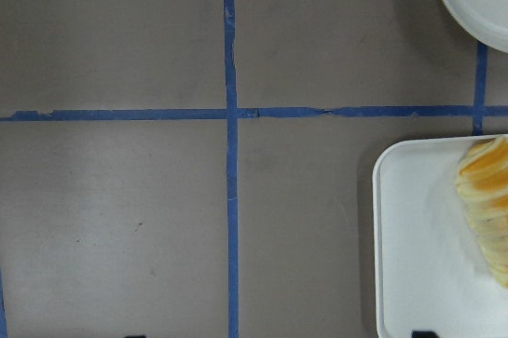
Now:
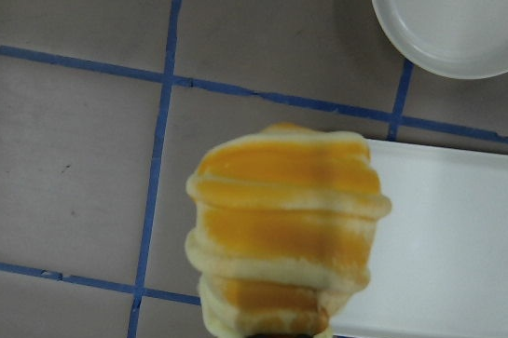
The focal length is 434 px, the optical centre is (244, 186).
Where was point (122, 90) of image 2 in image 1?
[186, 134]
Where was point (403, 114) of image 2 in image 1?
[485, 104]
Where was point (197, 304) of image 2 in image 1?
out of view
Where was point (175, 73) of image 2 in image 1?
[239, 105]
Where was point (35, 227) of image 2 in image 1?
[115, 294]
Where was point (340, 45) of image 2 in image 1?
[407, 45]
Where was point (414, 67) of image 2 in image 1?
[489, 53]
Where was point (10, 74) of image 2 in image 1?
[67, 139]
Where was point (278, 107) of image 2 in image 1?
[352, 121]
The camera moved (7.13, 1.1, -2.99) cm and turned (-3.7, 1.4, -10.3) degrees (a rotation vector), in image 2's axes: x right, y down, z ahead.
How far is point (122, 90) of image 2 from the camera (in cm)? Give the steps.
In image 1: (186, 134)
Lens distortion: small
Corrected for the turn = (186, 134) rotated by (3.7, -1.4, 10.3) degrees = (187, 95)
Parallax in x = 187 - 122 = 65 px
Pixels from centre = 187 - 244 = -57 px
Depth = (focal length * move right - pixels from centre * move ahead) / parallax = (434 * 7.13 - (-57) * (-2.99)) / 65 = (3094.42 - 170.43) / 65 = 2923.99 / 65 = 45.0 cm
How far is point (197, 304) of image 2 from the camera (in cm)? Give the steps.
In image 1: out of view, so can't triangulate
Depth ≈ 49.2 cm
